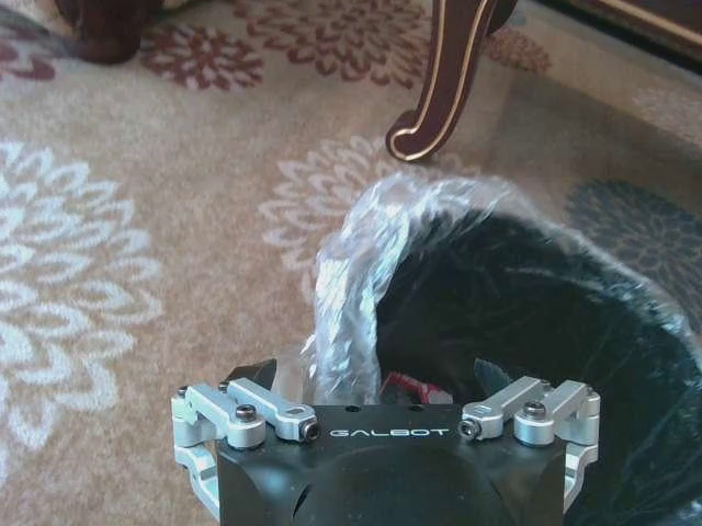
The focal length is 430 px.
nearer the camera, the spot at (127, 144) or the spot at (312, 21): The spot at (127, 144).
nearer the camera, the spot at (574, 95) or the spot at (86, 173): The spot at (86, 173).
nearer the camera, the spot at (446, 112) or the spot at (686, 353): The spot at (686, 353).
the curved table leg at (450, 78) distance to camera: 0.624 meters.
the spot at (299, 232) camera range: 0.584 meters.
